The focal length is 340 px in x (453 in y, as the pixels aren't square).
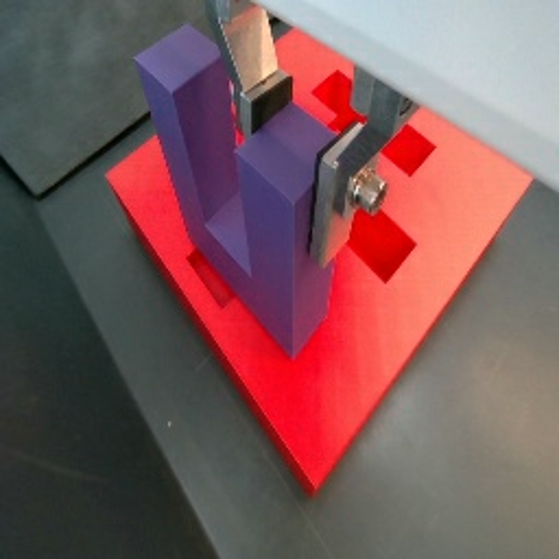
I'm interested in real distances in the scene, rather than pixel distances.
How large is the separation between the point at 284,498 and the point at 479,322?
6.95 inches

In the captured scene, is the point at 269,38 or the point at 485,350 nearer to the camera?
the point at 269,38

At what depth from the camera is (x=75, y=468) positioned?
0.16m

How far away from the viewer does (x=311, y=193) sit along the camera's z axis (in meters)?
0.13

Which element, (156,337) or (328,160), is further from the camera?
(156,337)

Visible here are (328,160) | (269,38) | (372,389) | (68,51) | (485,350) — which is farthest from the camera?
(68,51)

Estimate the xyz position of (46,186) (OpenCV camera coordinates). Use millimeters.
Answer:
(-221, -70, 332)

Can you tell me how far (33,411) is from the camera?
16.4 centimetres

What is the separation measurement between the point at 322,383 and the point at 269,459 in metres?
0.07

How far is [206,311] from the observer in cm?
21.6

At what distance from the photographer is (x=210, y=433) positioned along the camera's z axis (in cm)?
23.8

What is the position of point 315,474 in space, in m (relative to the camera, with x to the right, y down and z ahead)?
(0.022, 0.075, 0.176)

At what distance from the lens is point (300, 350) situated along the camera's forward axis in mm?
200

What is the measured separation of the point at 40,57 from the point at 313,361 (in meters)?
0.33

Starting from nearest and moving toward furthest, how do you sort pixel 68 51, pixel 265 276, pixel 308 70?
1. pixel 265 276
2. pixel 308 70
3. pixel 68 51

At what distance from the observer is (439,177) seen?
0.819 ft

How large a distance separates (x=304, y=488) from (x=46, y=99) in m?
0.35

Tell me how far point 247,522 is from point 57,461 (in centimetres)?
11.5

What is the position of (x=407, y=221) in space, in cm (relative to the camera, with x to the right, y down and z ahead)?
(9.3, -3.1, 23.6)

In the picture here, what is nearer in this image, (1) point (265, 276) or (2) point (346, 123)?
(1) point (265, 276)

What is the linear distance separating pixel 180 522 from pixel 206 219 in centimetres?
13.6

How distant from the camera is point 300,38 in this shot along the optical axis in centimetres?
32.5

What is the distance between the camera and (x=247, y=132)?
138 millimetres
